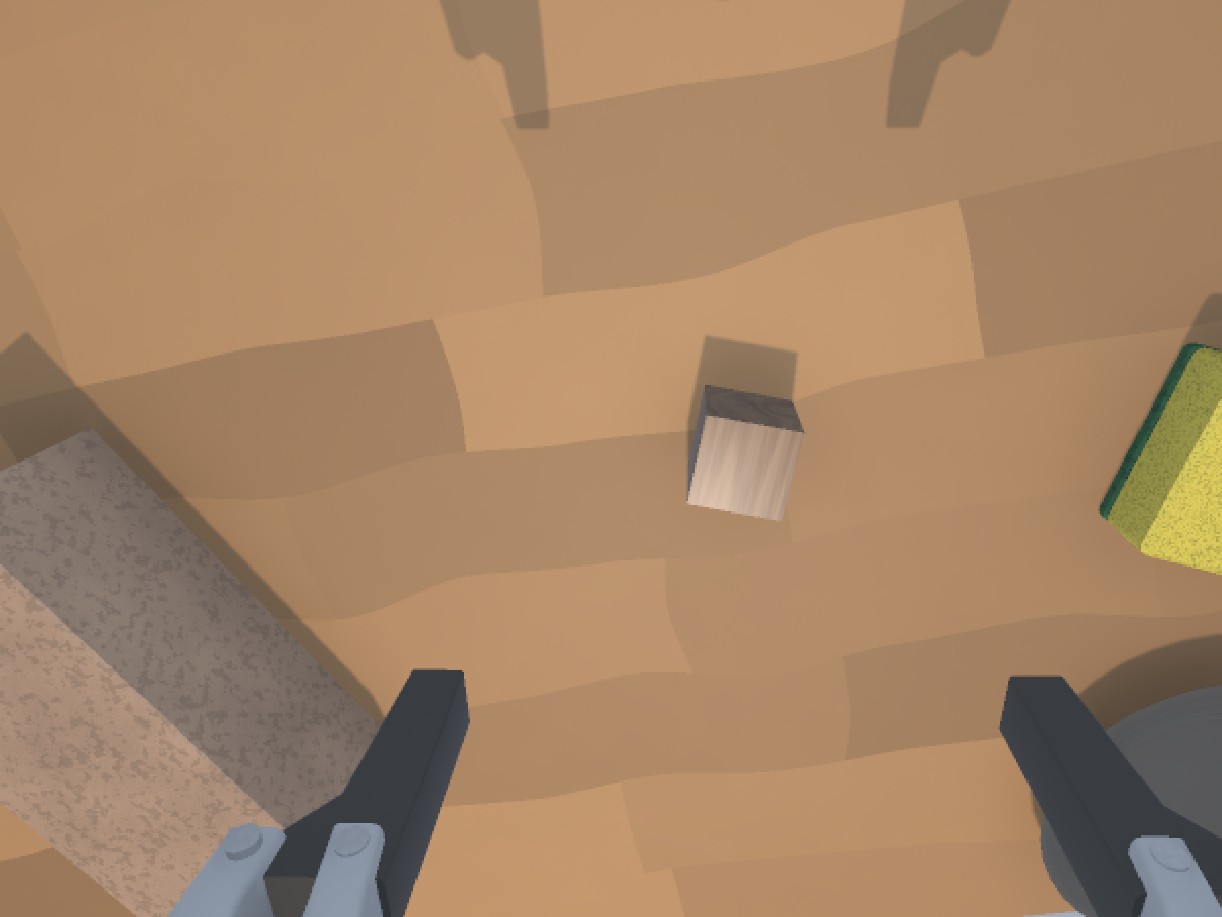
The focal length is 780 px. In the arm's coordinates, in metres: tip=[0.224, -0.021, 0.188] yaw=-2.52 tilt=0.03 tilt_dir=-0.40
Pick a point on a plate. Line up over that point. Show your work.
Plate: at (1212, 767)
Going straight down, the gripper lands at: (713, 434)
Gap right in the image: about 0.224 m
Gap up in the image: about -0.169 m
Image right, in the arm's axes = (cos(yaw), sin(yaw)) = (cos(-2.52), sin(-2.52)) = (-0.813, -0.582)
Image up, in the arm's axes = (-sin(yaw), cos(yaw)) = (0.582, -0.813)
Move = gap right * image right + gap up * image up = 0.224 * (-0.813, -0.582) + (-0.169) * (0.582, -0.813) = (-0.280, 0.007) m
New position = tip + move = (0.224, -0.021) + (-0.280, 0.007) = (-0.056, -0.014) m
Distance to move = sqrt((-0.280)^2 + 0.007^2) = 0.280 m
Already lined up (within 0.02 m)? 0.280 >= 0.02, so no
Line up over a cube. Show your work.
Cube: at (744, 453)
Going straight down, the gripper lands at: (713, 434)
Gap right in the image: about 0.010 m
Gap up in the image: about -0.006 m
Image right, in the arm's axes = (cos(yaw), sin(yaw)) = (cos(-2.52), sin(-2.52)) = (-0.813, -0.582)
Image up, in the arm's axes = (-sin(yaw), cos(yaw)) = (0.582, -0.813)
Move = gap right * image right + gap up * image up = 0.010 * (-0.813, -0.582) + (-0.006) * (0.582, -0.813) = (-0.012, -0.001) m
New position = tip + move = (0.224, -0.021) + (-0.012, -0.001) = (0.212, -0.022) m
Distance to move = sqrt((-0.012)^2 + (-0.001)^2) = 0.012 m
Already lined up (within 0.02 m)? 0.012 < 0.02, so yes
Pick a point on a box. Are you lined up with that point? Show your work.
Box: at (147, 683)
Going straight down, the gripper lands at: (713, 434)
Gap right in the image: about -0.203 m
Gap up in the image: about -0.084 m
Image right, in the arm's axes = (cos(yaw), sin(yaw)) = (cos(-2.52), sin(-2.52)) = (-0.813, -0.582)
Image up, in the arm's axes = (-sin(yaw), cos(yaw)) = (0.582, -0.813)
Move = gap right * image right + gap up * image up = -0.203 * (-0.813, -0.582) + (-0.084) * (0.582, -0.813) = (0.116, 0.186) m
New position = tip + move = (0.224, -0.021) + (0.116, 0.186) = (0.340, 0.165) m
Distance to move = sqrt(0.116^2 + 0.186^2) = 0.219 m
Lined up (within 0.02 m)? 0.219 >= 0.02, so no
